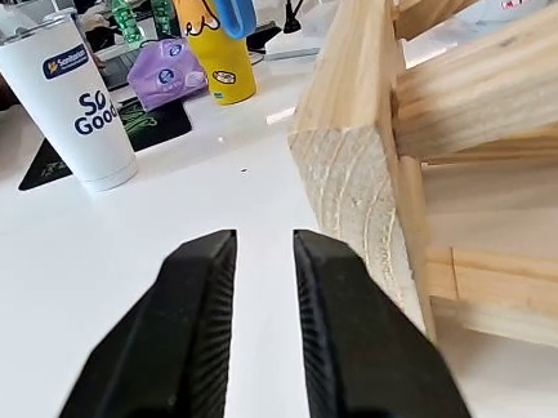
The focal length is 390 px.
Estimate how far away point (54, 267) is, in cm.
33.9
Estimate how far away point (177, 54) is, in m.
0.60
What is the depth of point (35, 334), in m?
0.28
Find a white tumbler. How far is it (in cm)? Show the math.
Position in the image: (47, 65)
Opposite edges: (36, 123), (105, 88)
Size in the image = √((105 − 36)² + (123 − 88)²) = 77 px
Physical size ≈ 7.7 cm
Distance from the camera = focal length × physical size ÷ size in the image = 390 × 7.7 ÷ 77 = 39.0 cm
